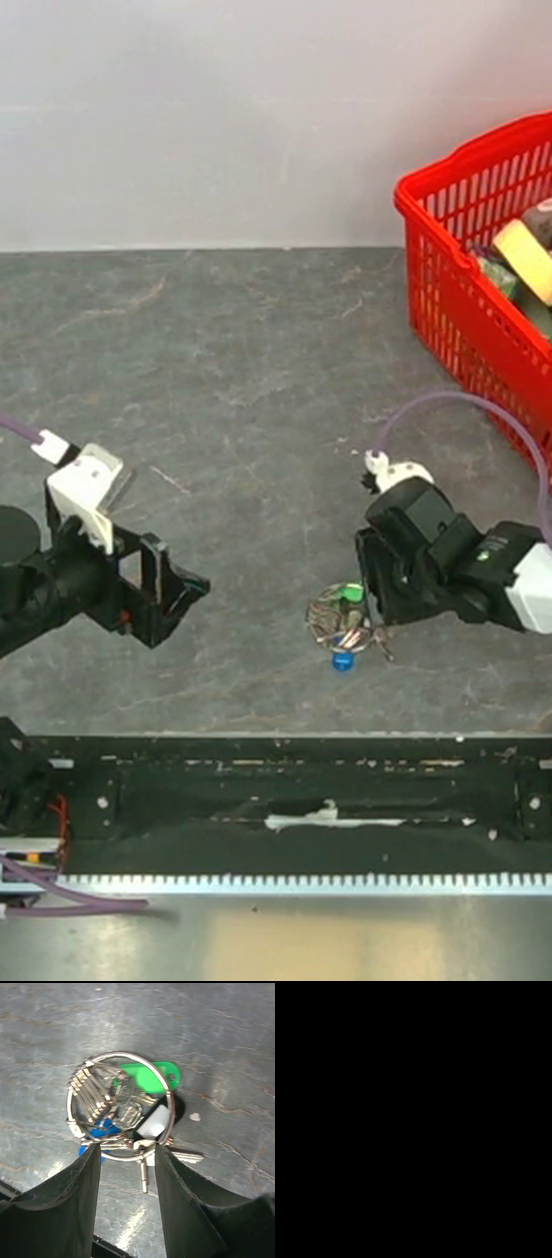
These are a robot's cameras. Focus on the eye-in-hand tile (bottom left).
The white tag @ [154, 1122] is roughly 0.015 m across.
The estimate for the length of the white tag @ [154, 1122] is 0.029 m.
